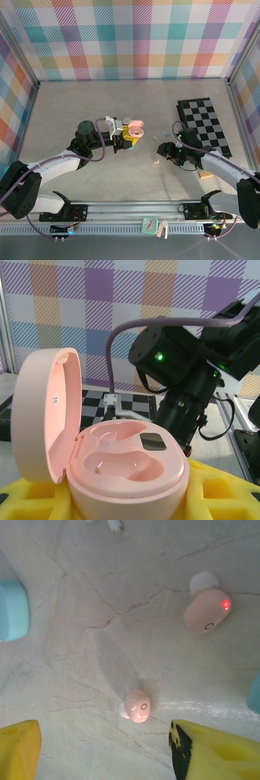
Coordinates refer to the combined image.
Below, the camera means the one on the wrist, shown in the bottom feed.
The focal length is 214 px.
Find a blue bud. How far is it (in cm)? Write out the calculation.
Position in the image: (8, 609)
Edges: (6, 579), (12, 640)
Apparent size = sqrt((12 - 6)^2 + (640 - 579)^2) = 61 px
Real size ≈ 5.6 cm
Distance = focal length * real size / apparent size = 214 * 5.6 / 61 = 19.6 cm
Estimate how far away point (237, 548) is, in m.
0.091
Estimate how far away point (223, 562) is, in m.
0.096
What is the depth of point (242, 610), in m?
0.095
